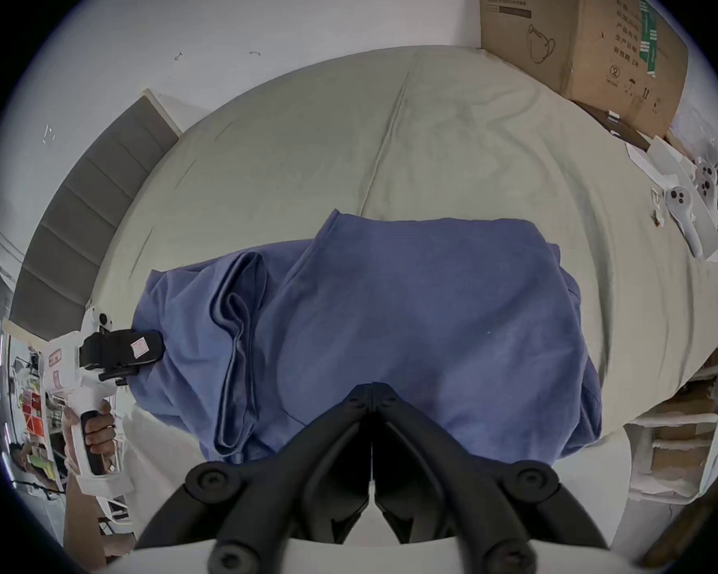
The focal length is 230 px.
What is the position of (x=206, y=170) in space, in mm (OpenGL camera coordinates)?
(-313, 237, -364)

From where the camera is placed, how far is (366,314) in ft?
0.562

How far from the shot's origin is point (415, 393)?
13.9cm

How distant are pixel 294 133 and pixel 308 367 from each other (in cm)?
35.4

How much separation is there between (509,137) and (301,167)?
0.893 ft

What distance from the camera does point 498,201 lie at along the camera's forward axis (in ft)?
0.584

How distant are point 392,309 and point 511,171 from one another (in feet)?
0.650

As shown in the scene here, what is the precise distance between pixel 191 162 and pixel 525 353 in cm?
73.4

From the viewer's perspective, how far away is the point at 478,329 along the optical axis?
14.8cm

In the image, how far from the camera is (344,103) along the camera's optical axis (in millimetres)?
330

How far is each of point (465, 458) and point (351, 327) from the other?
0.414 feet

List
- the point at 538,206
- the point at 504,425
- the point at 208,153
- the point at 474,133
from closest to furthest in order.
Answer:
the point at 504,425
the point at 538,206
the point at 474,133
the point at 208,153

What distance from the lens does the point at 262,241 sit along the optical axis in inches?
8.82

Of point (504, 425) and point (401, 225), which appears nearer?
point (504, 425)

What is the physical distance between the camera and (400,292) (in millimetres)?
172

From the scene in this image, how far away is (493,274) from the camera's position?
160 millimetres

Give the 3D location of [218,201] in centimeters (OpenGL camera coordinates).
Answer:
(-21.1, 12.7, -28.8)

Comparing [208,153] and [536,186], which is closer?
[536,186]

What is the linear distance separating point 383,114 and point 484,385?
1.194 feet

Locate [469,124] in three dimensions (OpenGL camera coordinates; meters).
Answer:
(0.145, 0.220, -0.234)

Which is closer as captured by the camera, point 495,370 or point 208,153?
point 495,370

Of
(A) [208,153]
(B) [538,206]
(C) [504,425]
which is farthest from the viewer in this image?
(A) [208,153]

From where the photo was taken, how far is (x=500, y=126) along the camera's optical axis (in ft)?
0.735
